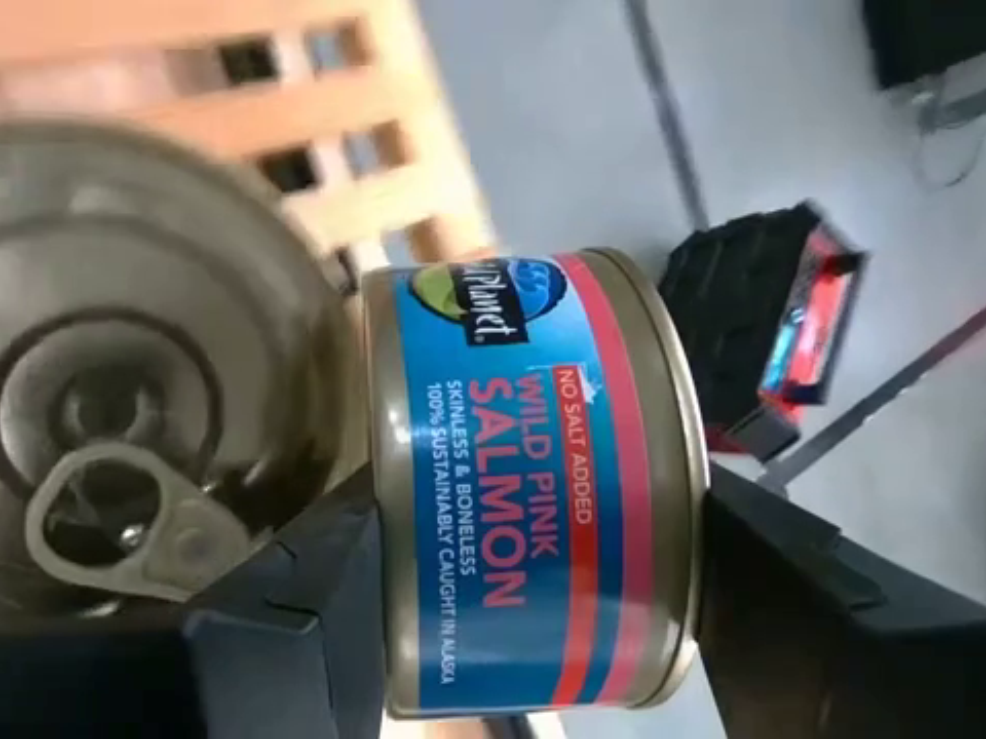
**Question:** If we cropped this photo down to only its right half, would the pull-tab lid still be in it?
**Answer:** no

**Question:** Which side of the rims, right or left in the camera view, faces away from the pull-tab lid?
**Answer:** right

